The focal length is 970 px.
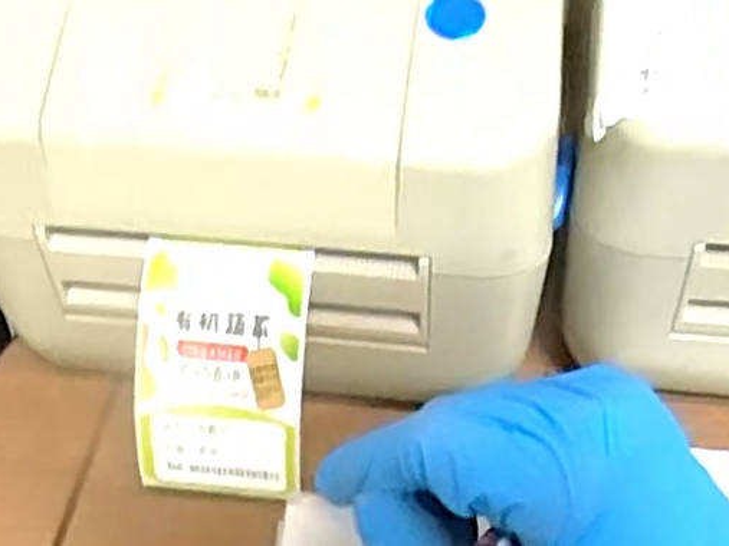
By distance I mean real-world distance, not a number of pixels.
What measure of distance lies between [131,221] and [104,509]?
4.22 inches

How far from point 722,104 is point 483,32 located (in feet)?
0.238

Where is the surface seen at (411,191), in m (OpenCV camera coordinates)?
(0.014, -0.024, 0.283)

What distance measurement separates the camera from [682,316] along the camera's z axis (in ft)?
1.053

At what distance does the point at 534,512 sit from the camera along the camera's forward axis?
0.231 m

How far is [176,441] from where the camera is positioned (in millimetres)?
315

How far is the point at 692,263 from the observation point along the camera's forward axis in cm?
30.3

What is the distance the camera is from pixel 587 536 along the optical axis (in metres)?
0.231

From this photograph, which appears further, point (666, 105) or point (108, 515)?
point (108, 515)

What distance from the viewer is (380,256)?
0.300 m

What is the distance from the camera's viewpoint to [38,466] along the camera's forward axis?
36.0cm

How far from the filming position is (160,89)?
0.294 m

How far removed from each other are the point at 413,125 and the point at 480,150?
0.021 m

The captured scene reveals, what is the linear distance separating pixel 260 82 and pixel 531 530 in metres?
0.149

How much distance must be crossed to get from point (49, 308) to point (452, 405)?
0.517 ft

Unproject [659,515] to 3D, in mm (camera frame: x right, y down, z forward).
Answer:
(74, 61, 243)

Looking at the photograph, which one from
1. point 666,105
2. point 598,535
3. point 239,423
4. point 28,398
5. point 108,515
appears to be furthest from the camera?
point 28,398

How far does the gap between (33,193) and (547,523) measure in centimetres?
18.6

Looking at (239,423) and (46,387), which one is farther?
(46,387)

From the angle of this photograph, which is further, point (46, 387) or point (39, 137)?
point (46, 387)

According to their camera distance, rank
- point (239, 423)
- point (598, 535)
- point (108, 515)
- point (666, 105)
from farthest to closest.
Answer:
1. point (108, 515)
2. point (239, 423)
3. point (666, 105)
4. point (598, 535)

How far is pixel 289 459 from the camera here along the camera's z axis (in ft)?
1.018

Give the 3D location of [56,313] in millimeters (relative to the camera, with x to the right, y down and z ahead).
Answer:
(-108, 14, 344)
